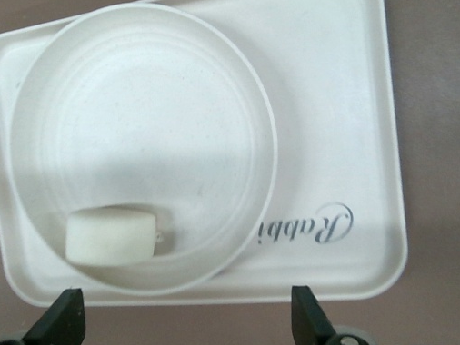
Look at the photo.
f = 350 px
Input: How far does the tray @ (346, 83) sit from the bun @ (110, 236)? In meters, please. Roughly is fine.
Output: Straight line: 0.19 m.
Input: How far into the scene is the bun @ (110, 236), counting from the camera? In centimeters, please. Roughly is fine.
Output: Maybe 25 cm.
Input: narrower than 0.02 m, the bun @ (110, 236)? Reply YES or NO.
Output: NO
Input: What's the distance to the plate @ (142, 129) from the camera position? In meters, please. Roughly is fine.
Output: Approximately 0.26 m.
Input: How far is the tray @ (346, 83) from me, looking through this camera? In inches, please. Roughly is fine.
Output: Estimated at 9 in.
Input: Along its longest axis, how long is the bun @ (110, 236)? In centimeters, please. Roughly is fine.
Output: It's 7 cm long.
